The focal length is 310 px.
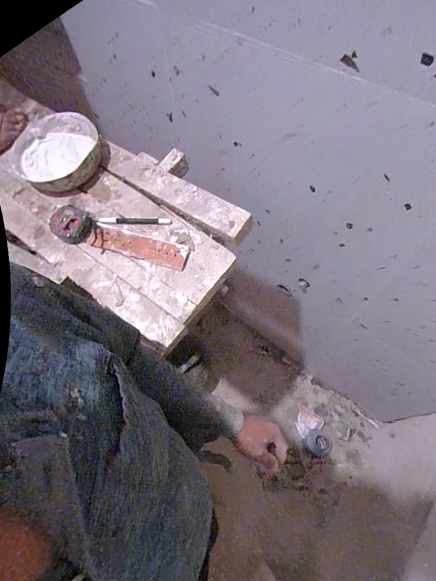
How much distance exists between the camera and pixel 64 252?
620 mm

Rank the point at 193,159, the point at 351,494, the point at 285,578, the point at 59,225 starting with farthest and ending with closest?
the point at 351,494 → the point at 285,578 → the point at 193,159 → the point at 59,225

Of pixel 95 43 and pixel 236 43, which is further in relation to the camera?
pixel 95 43

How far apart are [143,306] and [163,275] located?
0.217 ft

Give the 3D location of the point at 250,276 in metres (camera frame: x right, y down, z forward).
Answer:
(0.113, -0.047, 1.086)

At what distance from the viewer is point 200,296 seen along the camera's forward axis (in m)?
0.556

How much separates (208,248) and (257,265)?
1.418ft

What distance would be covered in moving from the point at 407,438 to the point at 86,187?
4.549 feet

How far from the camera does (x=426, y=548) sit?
26.03 inches

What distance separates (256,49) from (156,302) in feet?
1.491

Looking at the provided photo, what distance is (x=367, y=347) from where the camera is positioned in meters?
0.990

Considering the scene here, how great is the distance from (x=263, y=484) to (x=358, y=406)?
53.3 centimetres

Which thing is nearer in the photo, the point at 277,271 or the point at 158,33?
the point at 158,33

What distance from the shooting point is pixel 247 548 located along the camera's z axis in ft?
4.018

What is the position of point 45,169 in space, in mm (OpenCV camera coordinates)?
(-370, -259, 676)

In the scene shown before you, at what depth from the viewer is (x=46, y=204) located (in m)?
0.666

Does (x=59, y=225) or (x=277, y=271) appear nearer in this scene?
(x=59, y=225)

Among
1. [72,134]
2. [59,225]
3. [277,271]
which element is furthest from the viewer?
[277,271]

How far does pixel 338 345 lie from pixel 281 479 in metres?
0.667

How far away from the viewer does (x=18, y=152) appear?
27.02 inches

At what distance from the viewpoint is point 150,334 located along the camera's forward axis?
0.561 metres

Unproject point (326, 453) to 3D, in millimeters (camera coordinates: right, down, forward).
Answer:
(454, 683, 1321)

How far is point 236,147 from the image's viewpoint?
2.331ft
